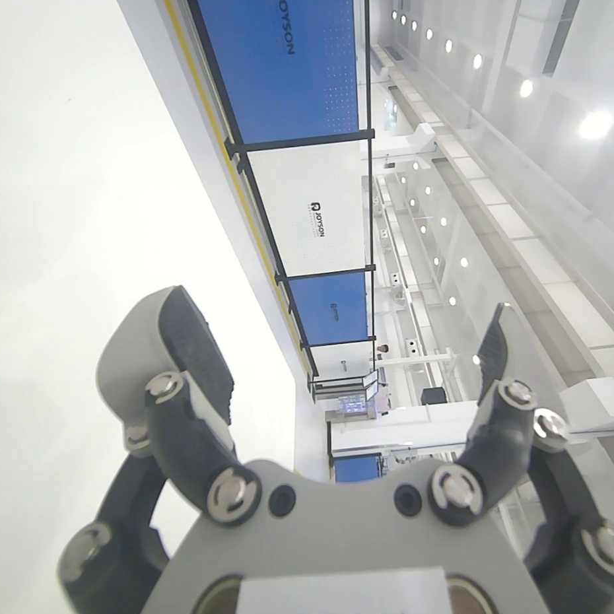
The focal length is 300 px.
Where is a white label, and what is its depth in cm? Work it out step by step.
Location: (395, 592)
Edges: (239, 592), (447, 592)
Size in the image = 447 − 239 = 208 px
True size ≈ 3.3 cm
Depth = focal length × true size ÷ size in the image = 300 × 3.3 ÷ 208 = 4.8 cm
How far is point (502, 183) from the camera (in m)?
5.115
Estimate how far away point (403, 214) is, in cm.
723.0
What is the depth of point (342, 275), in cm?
305.9
